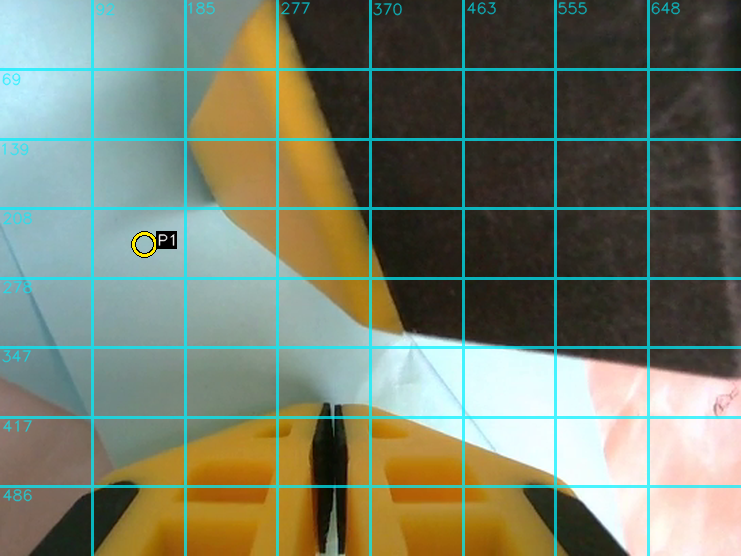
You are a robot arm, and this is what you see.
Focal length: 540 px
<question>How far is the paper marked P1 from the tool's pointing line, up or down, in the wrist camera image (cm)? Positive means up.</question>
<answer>3.4</answer>
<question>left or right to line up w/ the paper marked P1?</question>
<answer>left</answer>
